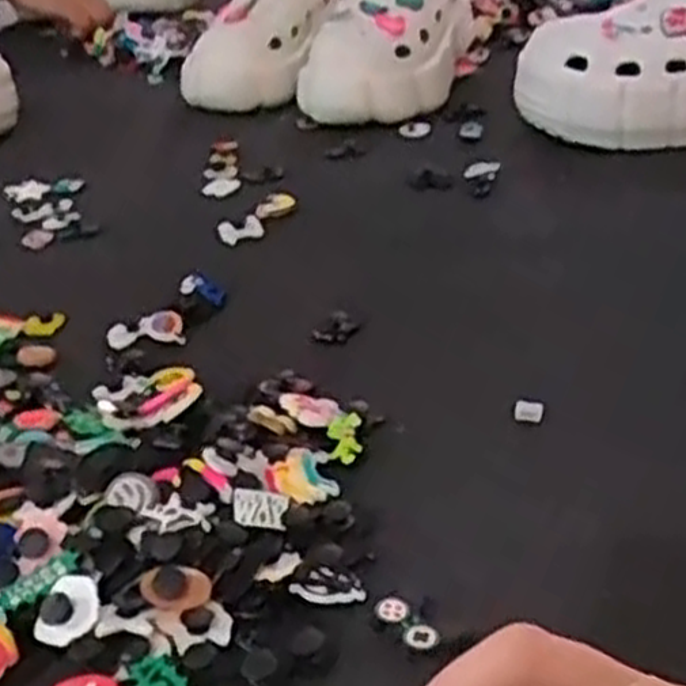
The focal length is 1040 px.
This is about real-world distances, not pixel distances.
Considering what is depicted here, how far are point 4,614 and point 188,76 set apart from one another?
2.383 ft

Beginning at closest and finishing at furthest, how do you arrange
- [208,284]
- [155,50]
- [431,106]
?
1. [208,284]
2. [431,106]
3. [155,50]

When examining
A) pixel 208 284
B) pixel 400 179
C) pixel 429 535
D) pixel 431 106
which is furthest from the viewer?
pixel 431 106

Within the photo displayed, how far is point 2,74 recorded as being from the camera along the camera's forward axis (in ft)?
3.25

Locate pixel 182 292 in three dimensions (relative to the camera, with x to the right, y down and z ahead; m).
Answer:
(-0.096, -0.030, 0.628)

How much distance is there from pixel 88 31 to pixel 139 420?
2.975ft

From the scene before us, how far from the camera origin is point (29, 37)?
1.35 meters

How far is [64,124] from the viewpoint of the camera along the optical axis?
99.1 centimetres

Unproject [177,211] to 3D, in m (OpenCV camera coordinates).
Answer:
(-0.123, -0.098, 0.778)

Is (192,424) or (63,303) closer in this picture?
(192,424)

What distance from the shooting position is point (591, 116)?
0.80 metres

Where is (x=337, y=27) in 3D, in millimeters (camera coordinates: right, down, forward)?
(-5, -278, 922)

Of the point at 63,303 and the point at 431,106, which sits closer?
the point at 63,303

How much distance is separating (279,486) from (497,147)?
0.47 metres

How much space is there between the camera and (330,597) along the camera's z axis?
37.4 cm

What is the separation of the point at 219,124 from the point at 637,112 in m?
0.39

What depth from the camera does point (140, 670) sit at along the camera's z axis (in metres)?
0.35

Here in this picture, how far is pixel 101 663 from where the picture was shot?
0.35 meters

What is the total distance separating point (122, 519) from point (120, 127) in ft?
2.04

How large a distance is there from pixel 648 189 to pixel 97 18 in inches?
31.10

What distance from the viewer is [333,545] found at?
0.40 m

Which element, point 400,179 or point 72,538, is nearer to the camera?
point 72,538

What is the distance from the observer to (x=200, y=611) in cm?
36.7
